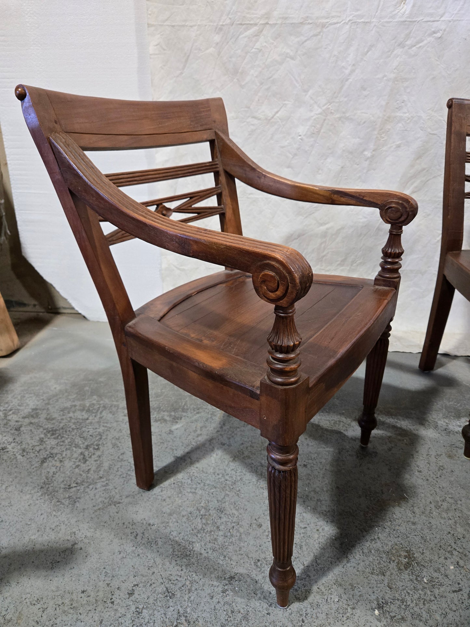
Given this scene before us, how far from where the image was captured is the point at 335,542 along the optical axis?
1.00 m

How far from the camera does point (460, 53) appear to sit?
1503 mm

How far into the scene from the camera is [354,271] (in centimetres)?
184

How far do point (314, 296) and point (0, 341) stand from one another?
4.29 feet

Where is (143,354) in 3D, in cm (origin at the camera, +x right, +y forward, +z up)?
(-19, 91, -9)

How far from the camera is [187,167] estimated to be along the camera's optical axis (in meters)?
1.13

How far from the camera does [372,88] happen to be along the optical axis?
1582 mm

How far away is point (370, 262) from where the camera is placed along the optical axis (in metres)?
1.81

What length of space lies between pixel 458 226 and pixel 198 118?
854mm

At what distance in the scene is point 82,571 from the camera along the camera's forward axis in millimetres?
933

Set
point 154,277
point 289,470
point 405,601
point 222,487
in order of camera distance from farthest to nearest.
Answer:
1. point 154,277
2. point 222,487
3. point 405,601
4. point 289,470

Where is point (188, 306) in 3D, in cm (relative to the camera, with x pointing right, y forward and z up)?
(-11, 105, 2)

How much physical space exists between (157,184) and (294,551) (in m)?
1.40

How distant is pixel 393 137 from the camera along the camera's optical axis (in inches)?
64.2

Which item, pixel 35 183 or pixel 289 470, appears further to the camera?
pixel 35 183

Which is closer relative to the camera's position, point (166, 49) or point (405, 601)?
point (405, 601)

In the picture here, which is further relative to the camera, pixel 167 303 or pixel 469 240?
pixel 469 240

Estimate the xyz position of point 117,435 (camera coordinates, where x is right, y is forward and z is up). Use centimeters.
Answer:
(-35, 134, -37)

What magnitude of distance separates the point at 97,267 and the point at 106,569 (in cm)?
63

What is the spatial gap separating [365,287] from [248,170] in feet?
1.41

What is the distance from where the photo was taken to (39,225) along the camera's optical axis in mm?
1951

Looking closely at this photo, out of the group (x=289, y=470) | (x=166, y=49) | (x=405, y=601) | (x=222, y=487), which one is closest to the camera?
(x=289, y=470)

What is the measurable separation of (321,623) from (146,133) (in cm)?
108
